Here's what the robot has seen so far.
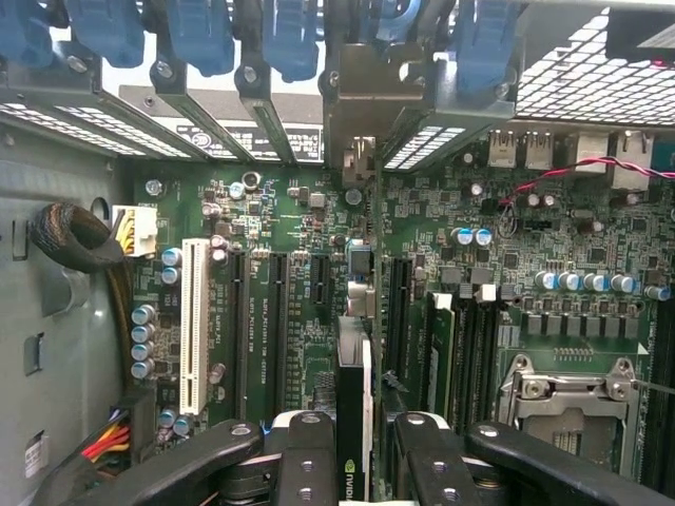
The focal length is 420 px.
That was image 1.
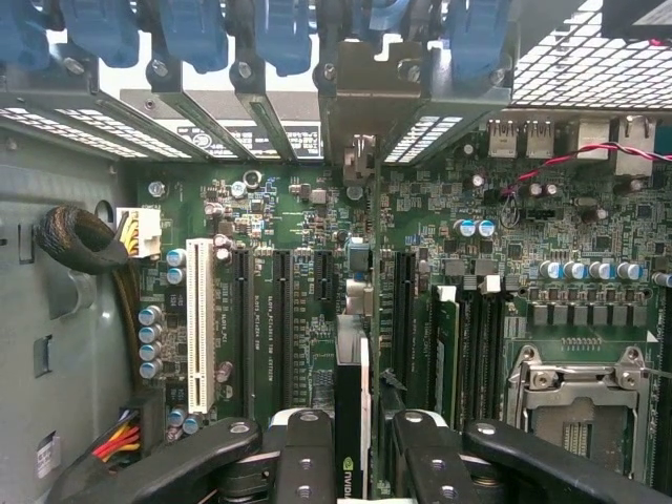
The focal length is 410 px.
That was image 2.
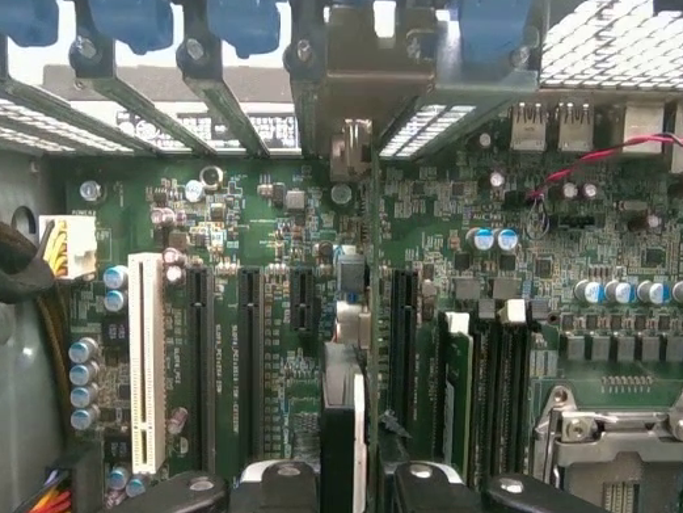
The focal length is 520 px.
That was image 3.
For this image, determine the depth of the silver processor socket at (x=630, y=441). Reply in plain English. The camera is separated from the silver processor socket at (x=630, y=441) by 21.4 cm.
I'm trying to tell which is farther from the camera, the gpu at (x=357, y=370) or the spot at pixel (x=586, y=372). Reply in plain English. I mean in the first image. In terms of distance to the camera, between the gpu at (x=357, y=370) and the spot at pixel (x=586, y=372) the larger belongs to the spot at pixel (x=586, y=372).
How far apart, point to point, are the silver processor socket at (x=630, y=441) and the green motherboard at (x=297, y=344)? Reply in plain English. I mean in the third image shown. The 3D distance between the silver processor socket at (x=630, y=441) and the green motherboard at (x=297, y=344) comes to 14.3 cm.
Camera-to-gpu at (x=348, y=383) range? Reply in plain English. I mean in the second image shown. Measured from the camera, the gpu at (x=348, y=383) is 12.2 cm away.
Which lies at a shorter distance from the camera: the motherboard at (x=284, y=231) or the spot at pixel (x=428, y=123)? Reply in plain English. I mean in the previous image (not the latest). For the motherboard at (x=284, y=231) versus the spot at pixel (x=428, y=123), closer to the camera is the spot at pixel (x=428, y=123).
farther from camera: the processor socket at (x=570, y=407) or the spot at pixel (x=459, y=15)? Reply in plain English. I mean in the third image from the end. From the camera's viewpoint, the farther of the processor socket at (x=570, y=407) and the spot at pixel (x=459, y=15) is the processor socket at (x=570, y=407).
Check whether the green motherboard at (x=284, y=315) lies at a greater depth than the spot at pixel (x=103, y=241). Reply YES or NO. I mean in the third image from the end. YES
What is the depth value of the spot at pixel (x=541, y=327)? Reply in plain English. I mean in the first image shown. In camera coordinates, the spot at pixel (x=541, y=327) has a depth of 21.3 cm.
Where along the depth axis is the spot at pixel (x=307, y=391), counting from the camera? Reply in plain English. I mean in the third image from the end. Relative to the camera, the spot at pixel (x=307, y=391) sits at a depth of 21.6 cm.
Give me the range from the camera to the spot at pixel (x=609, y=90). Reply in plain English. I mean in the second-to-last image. As far as I can tell, the spot at pixel (x=609, y=90) is 15.0 cm from the camera.
